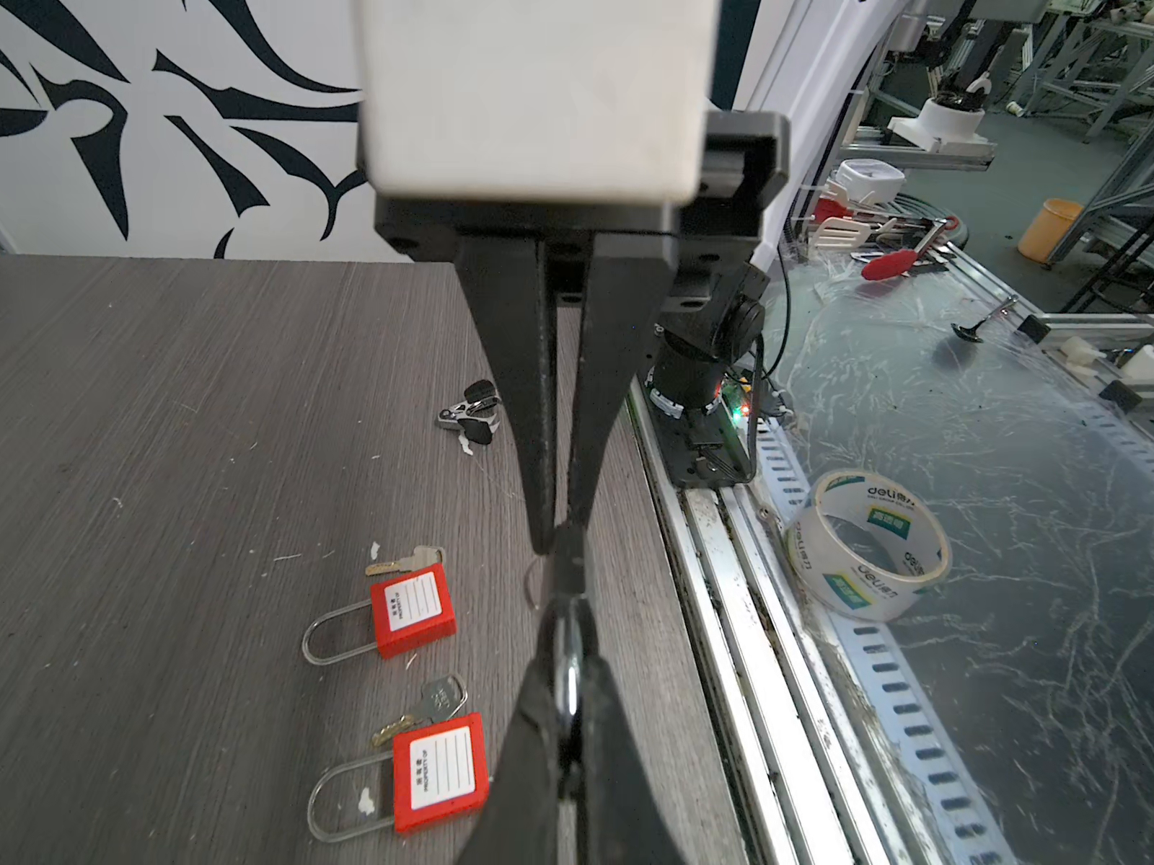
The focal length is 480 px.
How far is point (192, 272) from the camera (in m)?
0.55
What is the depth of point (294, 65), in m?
0.52
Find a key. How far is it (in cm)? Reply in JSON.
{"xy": [424, 556], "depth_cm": 33.8}
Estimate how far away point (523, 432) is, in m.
0.12
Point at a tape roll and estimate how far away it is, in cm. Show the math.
Position in the image: (866, 512)
Edges: (826, 604), (907, 491)
Apparent size = √((907 − 826)² + (604 − 491)²) = 139 px
True size ≈ 9.9 cm
Depth = focal length × true size ÷ apparent size = 480 × 9.9 ÷ 139 = 34.2 cm
